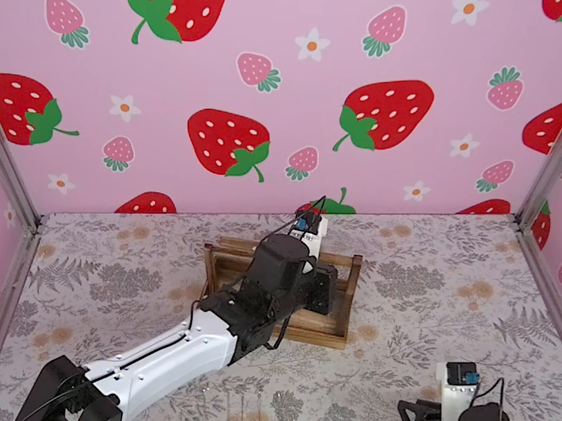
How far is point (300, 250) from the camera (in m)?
0.66
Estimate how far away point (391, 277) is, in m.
1.13
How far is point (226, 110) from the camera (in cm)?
106.4
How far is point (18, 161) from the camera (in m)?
1.14
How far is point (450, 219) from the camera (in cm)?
124.0
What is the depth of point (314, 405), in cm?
93.9
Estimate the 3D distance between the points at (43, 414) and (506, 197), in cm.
114.3
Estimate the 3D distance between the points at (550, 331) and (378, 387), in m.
0.39
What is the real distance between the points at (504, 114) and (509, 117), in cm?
1.6
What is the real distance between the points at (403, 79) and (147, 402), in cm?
81.2
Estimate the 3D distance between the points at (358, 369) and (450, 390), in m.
0.29
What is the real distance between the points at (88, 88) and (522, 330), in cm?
99.0
